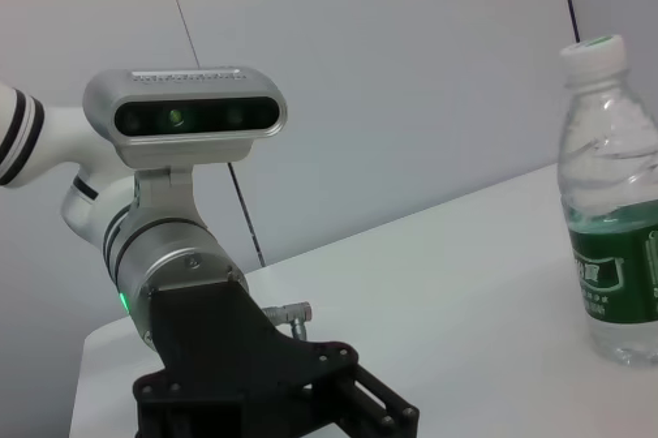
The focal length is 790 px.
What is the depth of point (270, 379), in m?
0.309
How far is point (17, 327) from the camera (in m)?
0.822
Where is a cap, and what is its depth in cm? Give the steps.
Location: (592, 60)
Edges: (590, 41), (600, 80)
Apparent span = √((600 - 590)² + (80 - 41)²) = 40 px
Real span ≈ 2.0 cm
Depth = focal length · real span / apparent span = 790 · 2.0 / 40 = 39.5 cm
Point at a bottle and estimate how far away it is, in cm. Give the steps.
Location: (618, 167)
Edges: (591, 41), (653, 362)
Apparent span = √((653 - 591)² + (362 - 41)²) = 327 px
Real span ≈ 17.7 cm
Depth = focal length · real span / apparent span = 790 · 17.7 / 327 = 42.8 cm
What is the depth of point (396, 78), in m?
0.839
